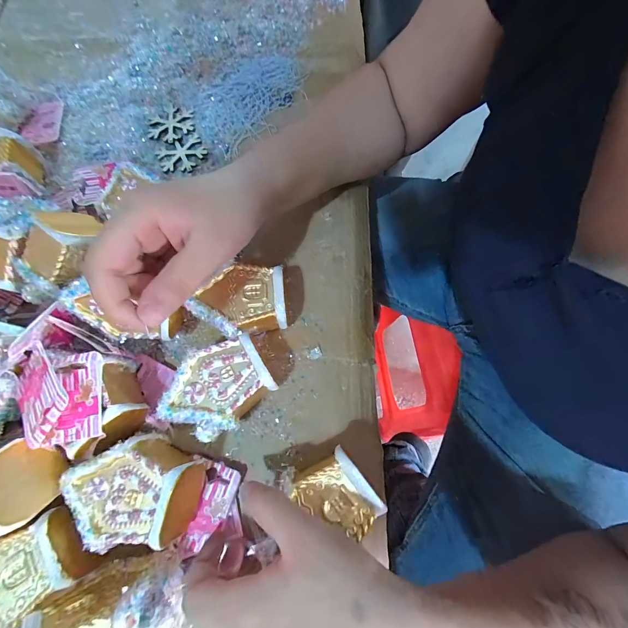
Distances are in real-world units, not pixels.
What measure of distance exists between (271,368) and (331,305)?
8.1cm

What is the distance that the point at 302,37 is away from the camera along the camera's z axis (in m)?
0.406

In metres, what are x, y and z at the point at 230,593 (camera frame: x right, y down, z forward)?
(-0.046, 0.155, 0.174)

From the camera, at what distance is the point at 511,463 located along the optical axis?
1.059 ft

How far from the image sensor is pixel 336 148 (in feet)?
0.904

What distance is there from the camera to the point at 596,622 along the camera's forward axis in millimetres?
176

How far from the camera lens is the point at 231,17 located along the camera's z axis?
41.2 centimetres

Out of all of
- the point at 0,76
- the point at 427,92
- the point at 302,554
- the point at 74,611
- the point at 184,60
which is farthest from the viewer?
the point at 184,60

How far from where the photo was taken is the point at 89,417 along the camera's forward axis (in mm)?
219

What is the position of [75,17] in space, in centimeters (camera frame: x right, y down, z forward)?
(-31.5, -39.3, 41.5)

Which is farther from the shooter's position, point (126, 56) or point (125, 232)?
point (126, 56)

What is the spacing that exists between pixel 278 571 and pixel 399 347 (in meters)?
0.847

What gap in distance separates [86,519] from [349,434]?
19.3cm

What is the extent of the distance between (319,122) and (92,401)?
11.25 inches

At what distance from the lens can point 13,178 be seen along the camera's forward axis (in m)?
0.279

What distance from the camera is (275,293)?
10.24 inches

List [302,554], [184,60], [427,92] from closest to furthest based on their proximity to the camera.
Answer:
[302,554] < [427,92] < [184,60]

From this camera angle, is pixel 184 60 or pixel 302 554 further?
pixel 184 60

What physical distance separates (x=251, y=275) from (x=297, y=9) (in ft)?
1.346

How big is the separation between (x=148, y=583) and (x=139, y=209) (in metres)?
0.232

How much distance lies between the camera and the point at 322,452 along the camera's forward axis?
262 mm

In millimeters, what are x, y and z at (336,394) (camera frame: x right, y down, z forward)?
(20, 72, 279)

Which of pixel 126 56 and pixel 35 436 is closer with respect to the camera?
pixel 35 436
